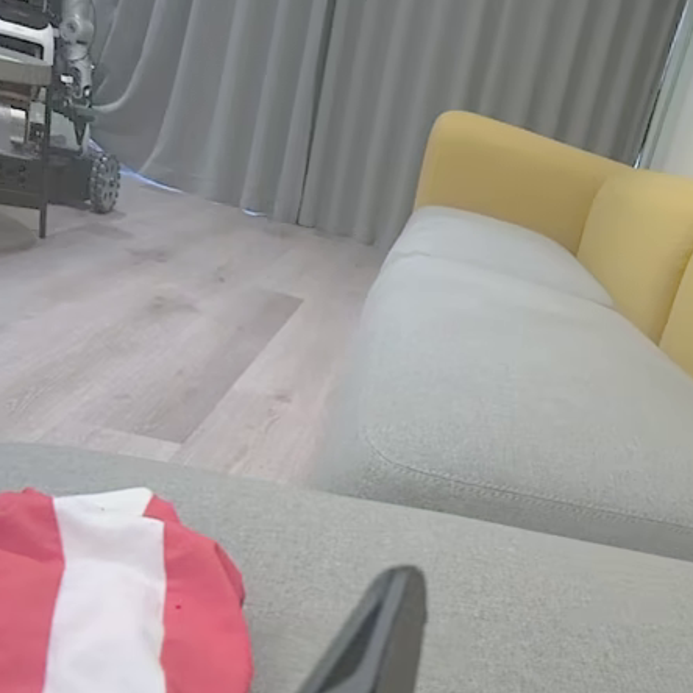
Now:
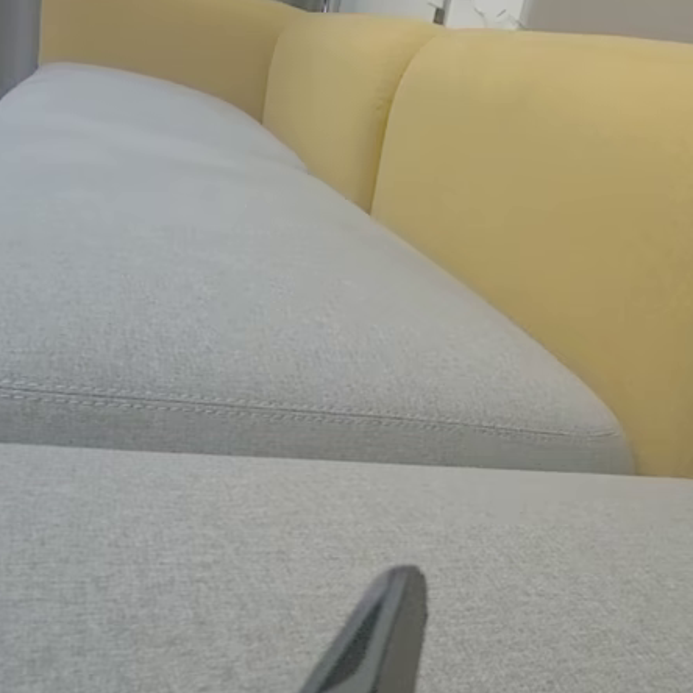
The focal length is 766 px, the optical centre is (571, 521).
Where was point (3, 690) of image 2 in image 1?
[514, 642]
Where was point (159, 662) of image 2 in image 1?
[576, 645]
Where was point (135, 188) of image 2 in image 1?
[506, 334]
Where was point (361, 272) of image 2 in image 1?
[659, 409]
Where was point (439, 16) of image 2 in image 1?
out of view
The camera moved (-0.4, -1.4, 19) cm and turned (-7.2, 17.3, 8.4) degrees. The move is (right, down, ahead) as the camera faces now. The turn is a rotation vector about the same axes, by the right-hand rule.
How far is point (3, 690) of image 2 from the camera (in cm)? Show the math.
Same point in image 1: (514, 642)
Lens distortion: too large to triangulate
Estimated depth ~ 17.3 cm
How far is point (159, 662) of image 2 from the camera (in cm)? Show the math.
Same point in image 1: (576, 645)
Lens distortion: small
With the camera's turn undone = (576, 645) rotated by (7.2, -17.3, -8.4) degrees = (352, 566)
Shift in x = 352 - 159 = 193 px
Pixels from centre = 352 - 571 = -219 px
Depth = (focal length * move right - pixels from centre * move ahead) / shift = (766 * (-0.4) - (-219) * 19) / 193 = (-306.4 - (-4161)) / 193 = 3854.6 / 193 = 20.0 cm
